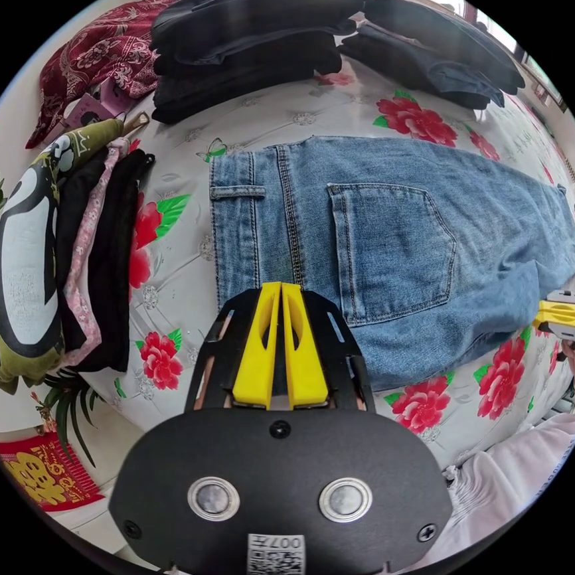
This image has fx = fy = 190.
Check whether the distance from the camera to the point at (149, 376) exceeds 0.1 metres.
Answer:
yes
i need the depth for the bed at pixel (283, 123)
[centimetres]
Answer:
around 22.2 centimetres
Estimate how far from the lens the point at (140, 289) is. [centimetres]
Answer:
around 22.7 centimetres
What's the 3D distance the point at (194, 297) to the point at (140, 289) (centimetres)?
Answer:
around 10.7 centimetres
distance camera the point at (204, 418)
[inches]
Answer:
around 1.9 inches
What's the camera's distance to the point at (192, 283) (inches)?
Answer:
around 8.5 inches
